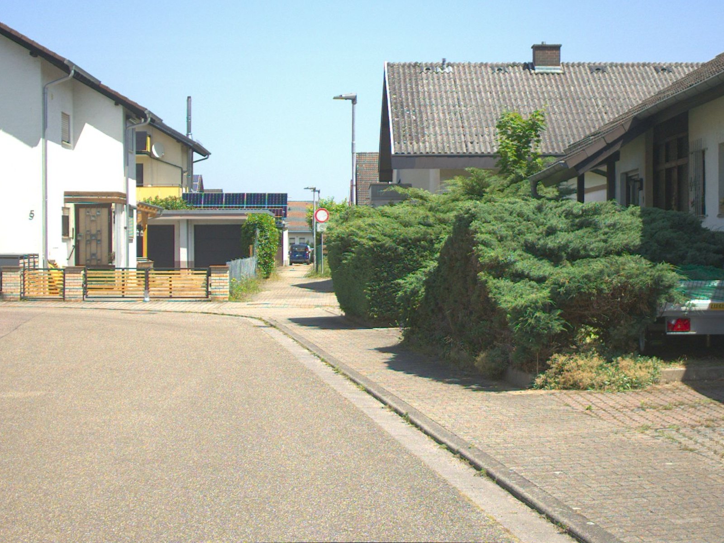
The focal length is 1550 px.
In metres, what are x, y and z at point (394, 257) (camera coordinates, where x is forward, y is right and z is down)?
(26.64, 0.56, -0.24)

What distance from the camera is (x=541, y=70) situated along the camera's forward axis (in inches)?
1940

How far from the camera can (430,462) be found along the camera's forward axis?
11331mm

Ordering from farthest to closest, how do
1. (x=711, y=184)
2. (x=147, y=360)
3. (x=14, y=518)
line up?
(x=711, y=184), (x=147, y=360), (x=14, y=518)

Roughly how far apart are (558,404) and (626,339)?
152 centimetres

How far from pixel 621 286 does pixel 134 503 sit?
296 inches

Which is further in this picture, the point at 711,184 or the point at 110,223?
the point at 110,223

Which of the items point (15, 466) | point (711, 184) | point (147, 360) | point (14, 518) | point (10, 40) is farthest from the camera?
point (10, 40)

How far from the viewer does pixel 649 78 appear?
48767 millimetres

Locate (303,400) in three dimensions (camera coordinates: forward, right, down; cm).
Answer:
(1528, -57, 126)

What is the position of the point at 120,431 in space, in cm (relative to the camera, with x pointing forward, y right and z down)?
(1260, -196, 129)

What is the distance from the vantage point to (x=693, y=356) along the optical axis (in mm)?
17699

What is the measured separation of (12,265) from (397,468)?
101 feet

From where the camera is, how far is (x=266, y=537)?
321 inches

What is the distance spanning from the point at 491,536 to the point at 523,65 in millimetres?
42065

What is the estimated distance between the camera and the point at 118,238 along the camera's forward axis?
48048 mm

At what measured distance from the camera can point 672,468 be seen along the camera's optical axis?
10.4 metres

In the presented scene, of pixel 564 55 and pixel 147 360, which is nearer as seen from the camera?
pixel 147 360

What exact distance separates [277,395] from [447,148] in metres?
29.1

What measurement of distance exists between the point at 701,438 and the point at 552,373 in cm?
393

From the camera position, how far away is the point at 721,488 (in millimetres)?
9577

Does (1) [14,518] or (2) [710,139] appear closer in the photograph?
(1) [14,518]

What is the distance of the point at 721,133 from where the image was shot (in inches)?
877
